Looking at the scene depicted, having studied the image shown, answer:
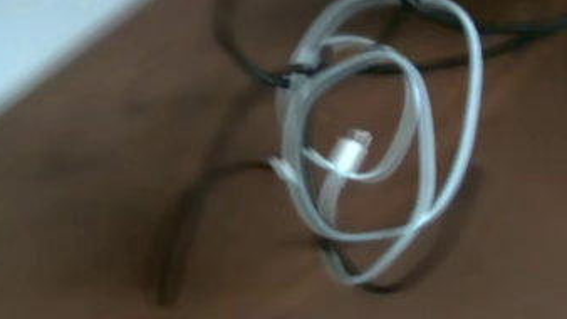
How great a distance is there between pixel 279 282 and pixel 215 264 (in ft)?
0.176

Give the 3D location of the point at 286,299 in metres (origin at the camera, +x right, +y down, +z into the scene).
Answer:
(0.001, 0.107, 0.415)

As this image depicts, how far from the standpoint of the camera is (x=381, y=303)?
0.409m

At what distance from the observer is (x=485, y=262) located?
0.418m

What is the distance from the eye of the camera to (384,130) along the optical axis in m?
0.480

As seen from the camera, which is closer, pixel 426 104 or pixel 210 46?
pixel 426 104

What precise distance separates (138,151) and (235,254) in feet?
0.447

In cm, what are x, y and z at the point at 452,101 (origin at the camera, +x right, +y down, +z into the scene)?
(14.6, -5.0, 48.9)

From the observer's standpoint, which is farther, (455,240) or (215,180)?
(215,180)

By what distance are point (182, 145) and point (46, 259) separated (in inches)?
6.00

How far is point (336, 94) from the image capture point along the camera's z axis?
0.502 m

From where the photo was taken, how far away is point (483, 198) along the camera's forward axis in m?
0.443

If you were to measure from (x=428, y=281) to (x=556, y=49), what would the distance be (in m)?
0.250

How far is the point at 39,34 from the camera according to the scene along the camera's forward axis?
512 mm

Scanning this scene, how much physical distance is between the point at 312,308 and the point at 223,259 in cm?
8.1

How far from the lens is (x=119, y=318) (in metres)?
0.418

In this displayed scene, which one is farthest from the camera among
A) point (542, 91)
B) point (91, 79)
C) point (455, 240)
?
point (91, 79)

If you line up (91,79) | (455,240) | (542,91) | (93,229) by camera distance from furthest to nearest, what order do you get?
(91,79), (542,91), (93,229), (455,240)

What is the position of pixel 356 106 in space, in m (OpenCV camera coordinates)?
(0.064, -0.047, 0.494)

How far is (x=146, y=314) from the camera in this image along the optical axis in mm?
417

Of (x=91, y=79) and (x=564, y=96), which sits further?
(x=91, y=79)

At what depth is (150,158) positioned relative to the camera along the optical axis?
48.6 centimetres

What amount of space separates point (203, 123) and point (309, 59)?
0.379ft
